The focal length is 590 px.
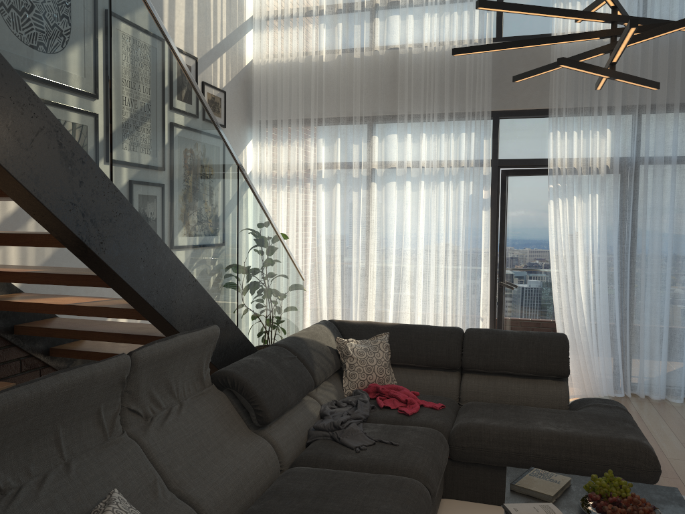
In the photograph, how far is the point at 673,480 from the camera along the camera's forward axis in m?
3.40

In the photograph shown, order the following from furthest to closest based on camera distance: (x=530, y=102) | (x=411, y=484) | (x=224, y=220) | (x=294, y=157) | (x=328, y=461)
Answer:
1. (x=294, y=157)
2. (x=530, y=102)
3. (x=224, y=220)
4. (x=328, y=461)
5. (x=411, y=484)

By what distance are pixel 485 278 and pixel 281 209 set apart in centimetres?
208

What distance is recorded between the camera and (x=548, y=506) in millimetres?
2289

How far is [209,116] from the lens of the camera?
2.91m

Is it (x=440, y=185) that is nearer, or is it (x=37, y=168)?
(x=37, y=168)

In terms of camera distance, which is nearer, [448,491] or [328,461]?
[328,461]

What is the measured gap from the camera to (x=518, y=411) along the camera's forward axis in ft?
10.9

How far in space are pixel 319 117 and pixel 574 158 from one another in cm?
238

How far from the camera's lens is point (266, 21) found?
5825mm

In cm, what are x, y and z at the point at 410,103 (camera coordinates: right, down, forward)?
(64, -144, 557)

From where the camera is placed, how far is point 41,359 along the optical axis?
343 centimetres

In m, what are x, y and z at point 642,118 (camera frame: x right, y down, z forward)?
(2.48, -1.15, 4.91)

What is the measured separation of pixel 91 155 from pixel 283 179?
12.1 ft

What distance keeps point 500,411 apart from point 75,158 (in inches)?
99.0

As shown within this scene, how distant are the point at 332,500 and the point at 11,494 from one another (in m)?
1.09

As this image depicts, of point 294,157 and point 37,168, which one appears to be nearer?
point 37,168

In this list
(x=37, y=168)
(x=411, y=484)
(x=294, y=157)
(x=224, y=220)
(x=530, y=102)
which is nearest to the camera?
(x=37, y=168)

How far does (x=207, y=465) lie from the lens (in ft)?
7.42

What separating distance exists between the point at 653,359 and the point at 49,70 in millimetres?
4867

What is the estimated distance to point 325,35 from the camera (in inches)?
219

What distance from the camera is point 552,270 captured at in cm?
505

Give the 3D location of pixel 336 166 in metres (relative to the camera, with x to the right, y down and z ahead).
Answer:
(-0.06, -0.87, 5.76)
